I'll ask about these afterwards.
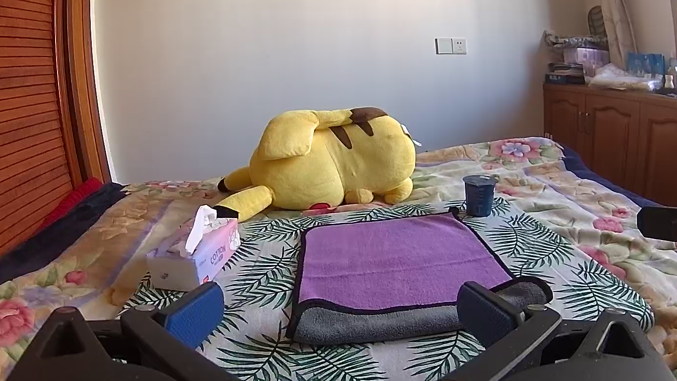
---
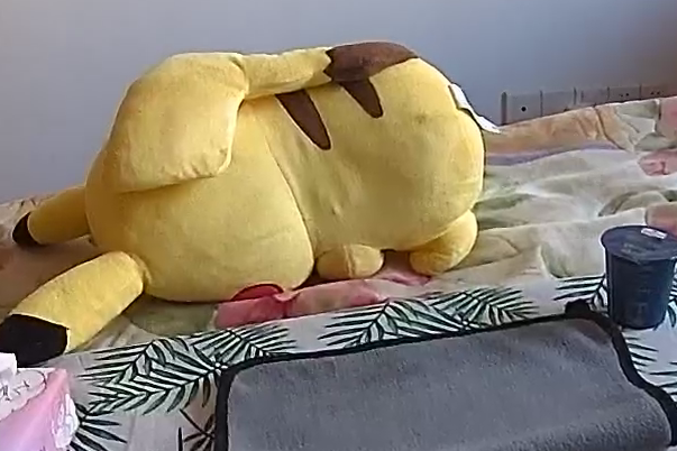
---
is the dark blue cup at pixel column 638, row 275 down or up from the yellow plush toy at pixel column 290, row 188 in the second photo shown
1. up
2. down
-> 2.
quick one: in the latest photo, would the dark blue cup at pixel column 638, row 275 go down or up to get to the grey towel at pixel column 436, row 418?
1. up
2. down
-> 2.
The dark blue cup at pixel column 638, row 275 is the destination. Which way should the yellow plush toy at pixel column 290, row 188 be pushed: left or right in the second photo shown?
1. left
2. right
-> 2.
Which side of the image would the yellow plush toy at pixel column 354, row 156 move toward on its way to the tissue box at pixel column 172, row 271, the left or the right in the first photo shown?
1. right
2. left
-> 2.
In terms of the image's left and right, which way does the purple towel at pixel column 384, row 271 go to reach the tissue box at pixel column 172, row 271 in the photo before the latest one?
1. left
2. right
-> 1.
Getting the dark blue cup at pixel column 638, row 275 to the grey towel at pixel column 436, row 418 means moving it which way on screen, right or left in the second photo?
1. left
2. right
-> 1.
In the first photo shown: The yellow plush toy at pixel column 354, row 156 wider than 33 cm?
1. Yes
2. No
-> 2.
